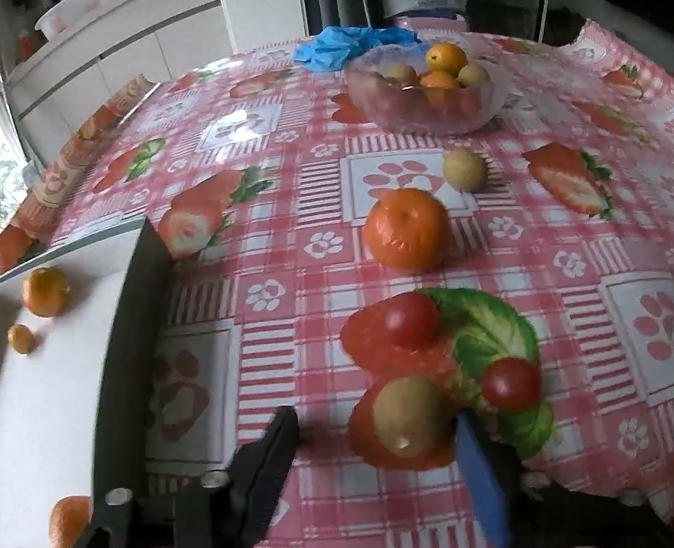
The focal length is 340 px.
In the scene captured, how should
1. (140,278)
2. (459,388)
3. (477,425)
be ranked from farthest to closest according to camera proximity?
(140,278) → (459,388) → (477,425)

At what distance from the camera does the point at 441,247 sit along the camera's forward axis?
141mm

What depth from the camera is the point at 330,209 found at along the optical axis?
0.194 meters

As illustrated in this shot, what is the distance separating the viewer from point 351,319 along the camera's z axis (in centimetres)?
14.8

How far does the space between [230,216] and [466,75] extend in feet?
0.675

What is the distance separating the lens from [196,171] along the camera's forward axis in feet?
0.821

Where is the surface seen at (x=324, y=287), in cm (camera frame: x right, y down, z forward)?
(-0.6, 0.6, 16.2)

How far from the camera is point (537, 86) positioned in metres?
0.298

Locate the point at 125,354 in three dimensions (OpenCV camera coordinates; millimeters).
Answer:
(-95, 31, 128)

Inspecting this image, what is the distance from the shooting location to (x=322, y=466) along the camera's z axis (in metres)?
0.111

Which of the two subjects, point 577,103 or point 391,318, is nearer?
point 391,318

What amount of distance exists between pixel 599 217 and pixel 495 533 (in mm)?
197

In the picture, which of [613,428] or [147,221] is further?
[147,221]

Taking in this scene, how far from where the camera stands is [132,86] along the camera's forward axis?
0.433 metres

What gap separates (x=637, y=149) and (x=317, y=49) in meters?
0.364

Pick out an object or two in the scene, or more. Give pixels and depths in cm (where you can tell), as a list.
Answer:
- clear glass bowl (426, 94)
- paler tan fruit (465, 169): 17.6 cm
- brownish-green kiwi (412, 416): 9.8 cm
- white tray (39, 423)
- tabletop (612, 458): 8.9 cm
- bright blue crumpled cloth (348, 46): 34.9 cm

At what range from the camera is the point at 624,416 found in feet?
0.323

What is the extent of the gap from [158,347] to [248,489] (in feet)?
0.371
